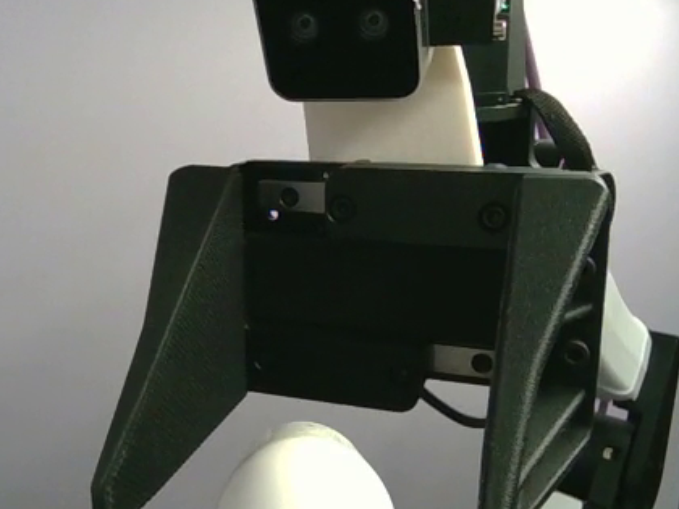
Question: I want the depth gap: how far behind the surface at (110, 483) is the surface at (5, 67)? A rough figure will do. Don't use digits.
Answer: sixty centimetres

Question: Would you say the surface at (136, 396) sits under 7 centimetres away from the camera?
Answer: nope

Question: what depth is the surface at (671, 354) at
A rough figure will do. Don't use digits.
Answer: forty-eight centimetres

Question: What's the depth to the surface at (616, 225)? A rough figure will do. Don't use digits.
Answer: seventy-three centimetres

Question: How far is the surface at (631, 362) from me, looking through this camera? A rough figure will do. Don't use digits.
Answer: forty-six centimetres

Question: The surface at (631, 362) from the surface at (5, 67), distance? A rough figure will do. Don't use digits.
Answer: sixty-seven centimetres

